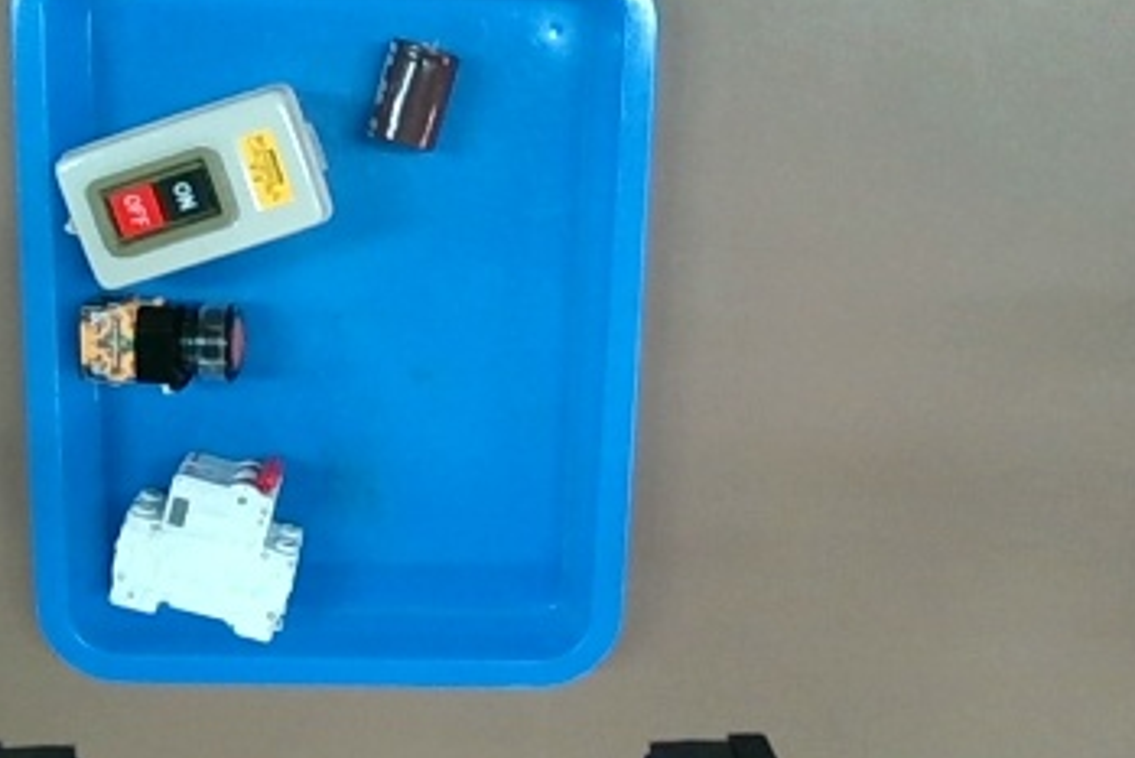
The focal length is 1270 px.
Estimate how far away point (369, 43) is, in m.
0.542
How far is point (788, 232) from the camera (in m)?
0.568
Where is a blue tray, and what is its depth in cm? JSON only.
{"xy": [437, 382], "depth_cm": 57.6}
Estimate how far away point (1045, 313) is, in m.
0.580
